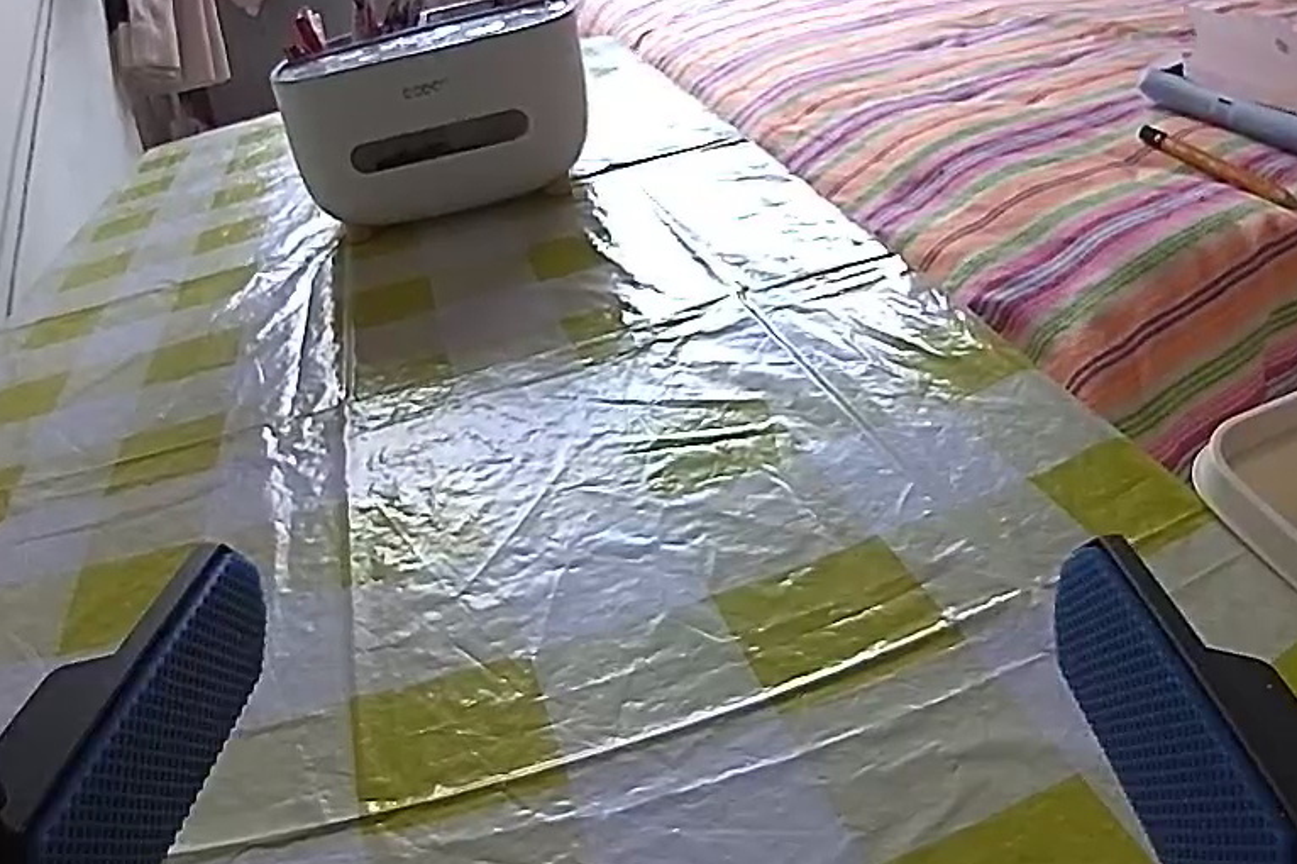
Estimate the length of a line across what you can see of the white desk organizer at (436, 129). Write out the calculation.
Actual size ≈ 19.4 cm
Edges: (292, 152), (585, 75)
Apparent size = √((585 - 292)² + (152 - 75)²) = 303 px
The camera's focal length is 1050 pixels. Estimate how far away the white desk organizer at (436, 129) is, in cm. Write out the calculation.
Distance from the camera = focal length · actual size / apparent size = 1050 · 19.4 / 303 = 67.2 cm
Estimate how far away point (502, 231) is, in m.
0.646
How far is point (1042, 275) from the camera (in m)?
0.482
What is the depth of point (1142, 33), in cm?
82.0
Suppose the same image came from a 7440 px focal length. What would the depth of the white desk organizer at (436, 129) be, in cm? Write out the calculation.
Distance from the camera = focal length · actual size / apparent size = 7440 · 19.4 / 303 = 476.4 cm
